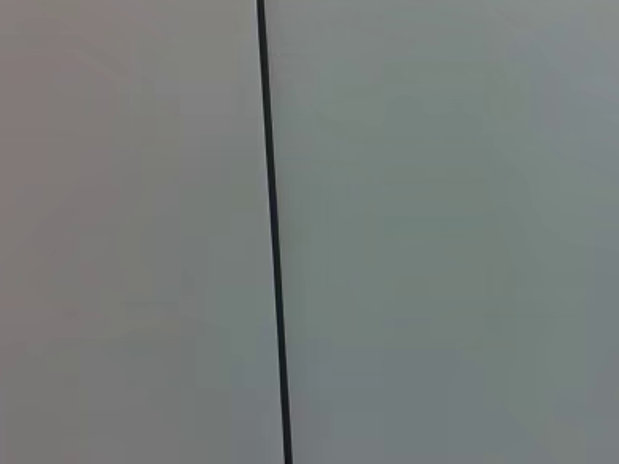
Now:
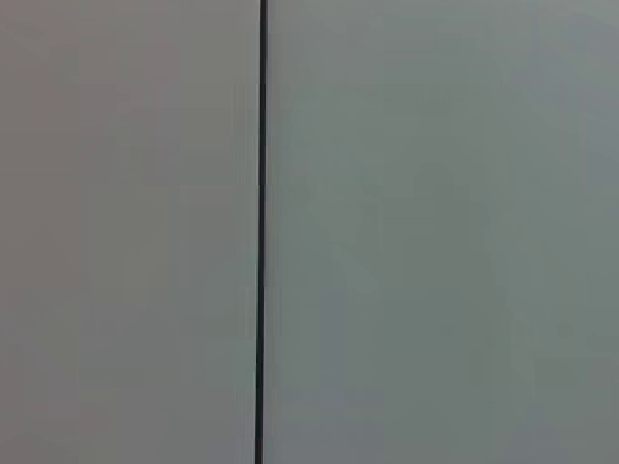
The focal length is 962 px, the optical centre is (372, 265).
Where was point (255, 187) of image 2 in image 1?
[267, 208]
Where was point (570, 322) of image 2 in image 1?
[612, 325]
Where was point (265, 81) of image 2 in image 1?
[269, 94]
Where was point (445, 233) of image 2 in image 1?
[471, 241]
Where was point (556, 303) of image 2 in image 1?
[595, 306]
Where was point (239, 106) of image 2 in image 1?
[244, 123]
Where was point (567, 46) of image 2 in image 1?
[587, 31]
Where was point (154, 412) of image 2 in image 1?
[177, 455]
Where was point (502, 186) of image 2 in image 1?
[528, 185]
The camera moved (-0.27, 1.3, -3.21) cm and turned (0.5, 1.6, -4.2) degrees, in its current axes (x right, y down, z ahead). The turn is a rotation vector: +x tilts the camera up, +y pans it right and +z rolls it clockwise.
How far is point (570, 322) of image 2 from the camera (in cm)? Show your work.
In image 1: (612, 325)
Lens distortion: small
Without the rotation = (612, 325) rotated by (-0.5, -1.6, 4.2) degrees = (579, 349)
Parallax in y = 349 - 322 = 27 px
Pixels from centre = 349 - 265 = 84 px
Depth = (focal length * move down - pixels from centre * move ahead) / parallax = (962 * 1.3 - 84 * (-3.21)) / 27 = (1250.6 - (-269.64)) / 27 = 1520.24 / 27 = 56.3 cm
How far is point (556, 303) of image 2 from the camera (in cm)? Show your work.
In image 1: (595, 306)
Lens distortion: small
Without the rotation = (595, 306) rotated by (-0.5, -1.6, 4.2) degrees = (563, 329)
Parallax in y = 329 - 303 = 26 px
Pixels from centre = 329 - 265 = 64 px
Depth = (focal length * move down - pixels from centre * move ahead) / parallax = (962 * 1.3 - 64 * (-3.21)) / 26 = (1250.6 - (-205.44)) / 26 = 1456.04 / 26 = 56.0 cm
